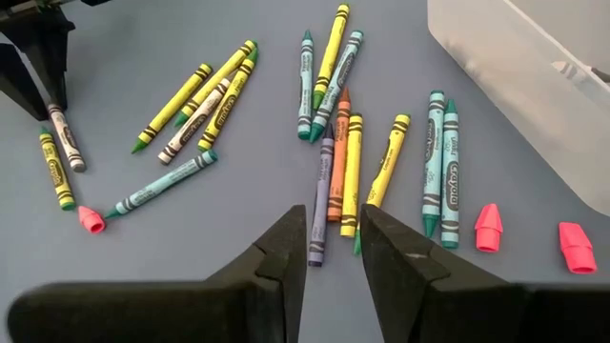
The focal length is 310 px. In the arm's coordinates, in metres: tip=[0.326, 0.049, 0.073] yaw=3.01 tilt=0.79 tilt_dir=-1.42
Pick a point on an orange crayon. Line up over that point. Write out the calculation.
Orange crayon: at (335, 195)
Where the gripper would land: (358, 251)
Offset right in the image ≈ -0.011 m
Offset up in the image ≈ 0.032 m
Image right, in the arm's axes = (cos(yaw), sin(yaw)) = (cos(3.01), sin(3.01)) = (-0.991, 0.131)
Image up, in the arm's axes = (-sin(yaw), cos(yaw)) = (-0.131, -0.991)
Move = offset right × image right + offset up × image up = -0.011 × (-0.991, 0.131) + 0.032 × (-0.131, -0.991) = (0.007, -0.033) m
New position = tip + move = (0.326, 0.049) + (0.007, -0.033) = (0.333, 0.016) m
Length of the move = √(0.007² + (-0.033)²) = 0.034 m
Lined up before the move (within 0.02 m)? 0.034 ≥ 0.02, so no
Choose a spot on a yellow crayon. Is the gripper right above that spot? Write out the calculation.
Yellow crayon: at (50, 149)
Where the gripper would land: (358, 251)
Offset right in the image ≈ -0.244 m
Offset up in the image ≈ 0.086 m
Image right, in the arm's axes = (cos(yaw), sin(yaw)) = (cos(3.01), sin(3.01)) = (-0.991, 0.131)
Image up, in the arm's axes = (-sin(yaw), cos(yaw)) = (-0.131, -0.991)
Move = offset right × image right + offset up × image up = -0.244 × (-0.991, 0.131) + 0.086 × (-0.131, -0.991) = (0.231, -0.117) m
New position = tip + move = (0.326, 0.049) + (0.231, -0.117) = (0.557, -0.068) m
Length of the move = √(0.231² + (-0.117)²) = 0.259 m
Lined up (within 0.02 m)? 0.259 ≥ 0.02, so no
